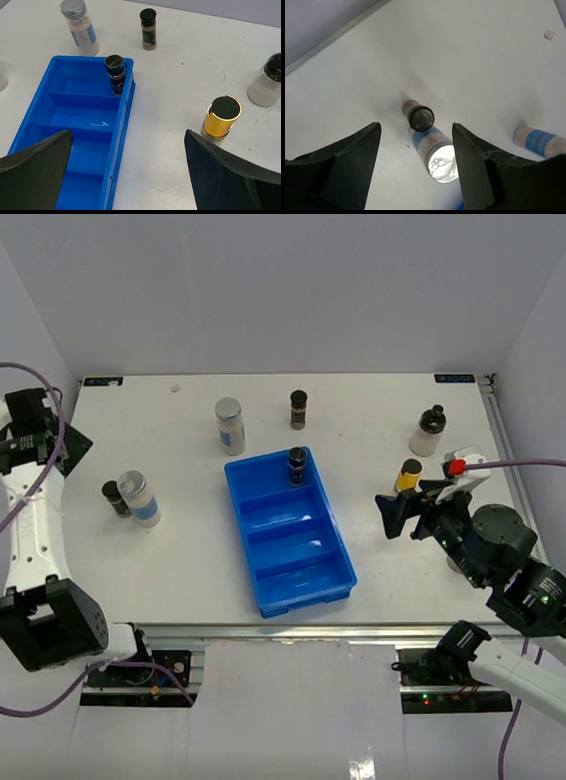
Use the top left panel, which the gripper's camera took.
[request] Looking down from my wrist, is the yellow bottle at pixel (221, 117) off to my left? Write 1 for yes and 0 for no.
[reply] 0
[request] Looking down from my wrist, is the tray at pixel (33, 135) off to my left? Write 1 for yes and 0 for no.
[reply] 1
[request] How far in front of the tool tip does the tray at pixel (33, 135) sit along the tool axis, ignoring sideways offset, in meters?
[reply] 0.157 meters
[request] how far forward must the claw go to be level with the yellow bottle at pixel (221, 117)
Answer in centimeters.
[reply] 9.5 centimeters
